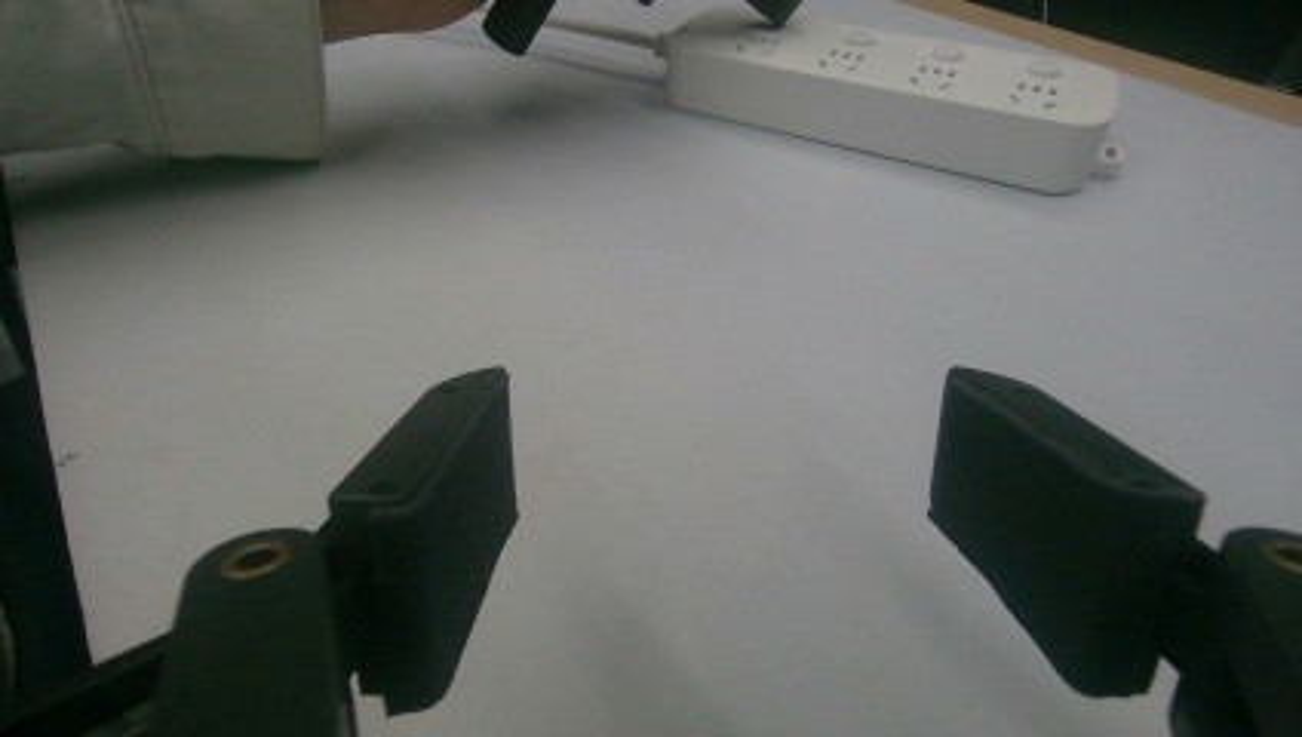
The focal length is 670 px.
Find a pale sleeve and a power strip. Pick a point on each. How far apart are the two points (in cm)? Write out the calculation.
Pale sleeve: at (170, 78), depth ≈ 26.1 cm
Power strip: at (904, 93), depth ≈ 28.2 cm
Difference in the image plane ≈ 29.7 cm
Depth difference = 28.2 − 26.1 = 2.1 cm
Distance = √(difference in the image plane² + depth difference²) = √(29.7² + 2.1²) = 29.8 cm
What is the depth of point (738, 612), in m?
0.156
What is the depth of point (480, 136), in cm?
32.3
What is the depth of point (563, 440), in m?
0.192
